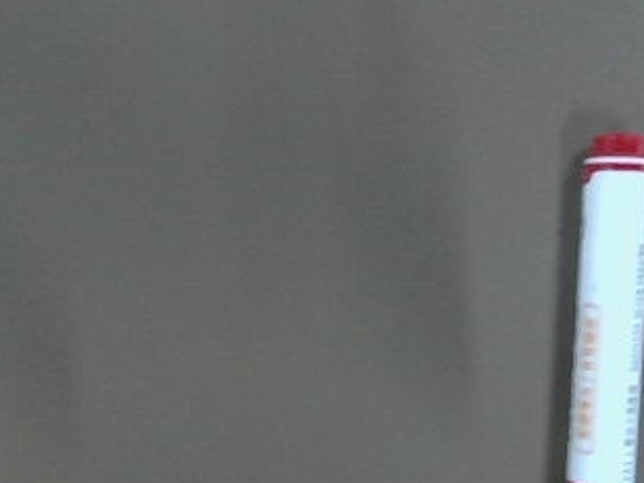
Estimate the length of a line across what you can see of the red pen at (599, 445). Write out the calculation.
Real span ~ 1.5 cm
Opposite edges: (570, 444), (636, 448)
Span in the image = sqrt((636 - 570)**2 + (448 - 444)**2) = 66 px
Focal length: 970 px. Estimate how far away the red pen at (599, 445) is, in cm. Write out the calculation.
Depth = focal length * real span / span in the image = 970 * 1.5 / 66 = 22.0 cm
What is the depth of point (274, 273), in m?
0.227
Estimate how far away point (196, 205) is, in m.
0.225
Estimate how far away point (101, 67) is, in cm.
22.3
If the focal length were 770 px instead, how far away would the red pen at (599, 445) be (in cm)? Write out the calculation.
Depth = focal length * real span / span in the image = 770 * 1.5 / 66 = 17.5 cm
